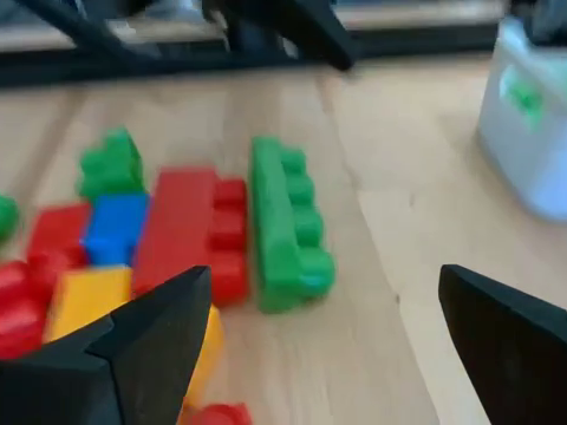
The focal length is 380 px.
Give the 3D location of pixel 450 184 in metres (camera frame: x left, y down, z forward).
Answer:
(-0.123, -0.020, 0.280)

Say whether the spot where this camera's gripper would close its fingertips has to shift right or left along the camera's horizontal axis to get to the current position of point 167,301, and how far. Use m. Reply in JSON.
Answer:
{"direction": "left", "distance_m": 0.037}

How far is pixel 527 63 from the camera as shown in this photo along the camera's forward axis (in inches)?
9.61

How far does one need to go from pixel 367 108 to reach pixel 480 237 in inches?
6.71

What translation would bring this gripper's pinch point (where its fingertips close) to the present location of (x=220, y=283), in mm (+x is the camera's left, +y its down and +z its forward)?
(44, 17, 85)

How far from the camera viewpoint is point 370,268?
228 mm

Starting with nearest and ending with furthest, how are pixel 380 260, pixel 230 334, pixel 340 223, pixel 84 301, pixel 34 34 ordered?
pixel 84 301, pixel 230 334, pixel 380 260, pixel 340 223, pixel 34 34

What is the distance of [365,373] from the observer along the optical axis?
18.3 cm

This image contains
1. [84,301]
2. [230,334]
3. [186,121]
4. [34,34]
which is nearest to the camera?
[84,301]

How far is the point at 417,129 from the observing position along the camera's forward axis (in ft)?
1.092

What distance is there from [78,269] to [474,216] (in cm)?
24.4

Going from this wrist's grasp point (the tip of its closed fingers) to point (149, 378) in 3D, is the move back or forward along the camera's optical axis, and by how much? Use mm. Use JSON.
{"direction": "back", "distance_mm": 37}

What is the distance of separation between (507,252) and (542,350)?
0.191 m

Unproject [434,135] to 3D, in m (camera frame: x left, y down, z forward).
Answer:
(-0.129, -0.066, 0.327)

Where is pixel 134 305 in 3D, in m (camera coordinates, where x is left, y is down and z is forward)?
(0.031, 0.019, 0.080)

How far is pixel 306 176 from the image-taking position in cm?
24.8

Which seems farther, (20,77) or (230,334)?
(20,77)

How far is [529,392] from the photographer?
7.1 centimetres

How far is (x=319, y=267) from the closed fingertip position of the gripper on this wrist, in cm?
8.8

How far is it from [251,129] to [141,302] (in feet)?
0.895

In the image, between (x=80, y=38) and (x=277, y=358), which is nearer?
(x=277, y=358)

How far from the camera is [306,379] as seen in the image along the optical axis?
18.2 cm

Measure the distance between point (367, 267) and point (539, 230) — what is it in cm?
12.0

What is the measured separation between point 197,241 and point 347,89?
10.05 inches

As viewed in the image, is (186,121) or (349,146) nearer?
(349,146)

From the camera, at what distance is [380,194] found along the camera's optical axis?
0.275m

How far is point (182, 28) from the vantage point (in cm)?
47.0
